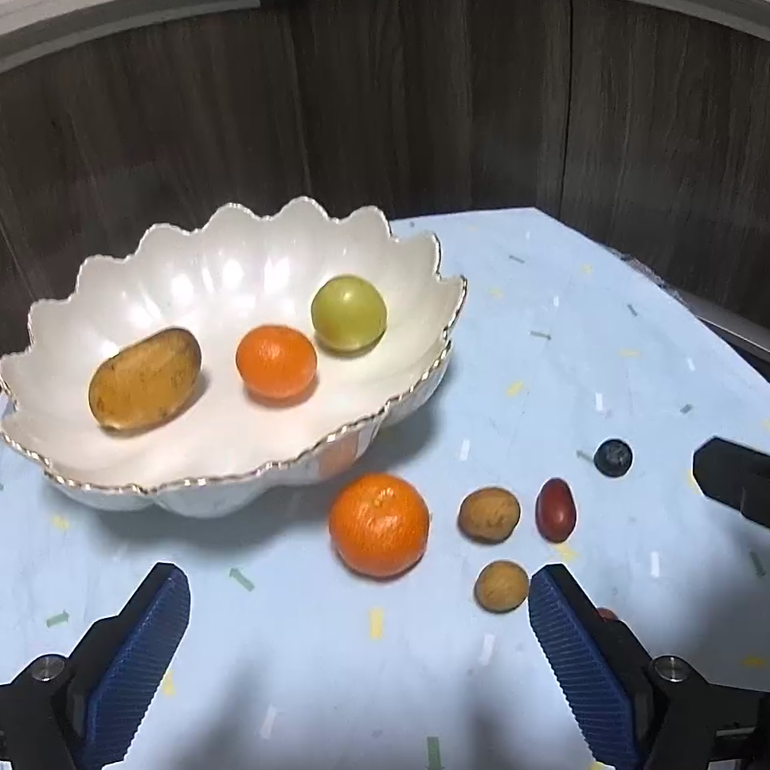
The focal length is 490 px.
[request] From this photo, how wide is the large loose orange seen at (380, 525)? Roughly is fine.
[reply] The span of the large loose orange seen at (380, 525) from edge to edge is 4 cm.
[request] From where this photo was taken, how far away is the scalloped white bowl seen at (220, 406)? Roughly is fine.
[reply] The camera sees the scalloped white bowl seen at (220, 406) at a depth of 29 cm.
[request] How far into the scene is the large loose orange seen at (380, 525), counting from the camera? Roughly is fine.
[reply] The distance between the lens and the large loose orange seen at (380, 525) is 20 cm.
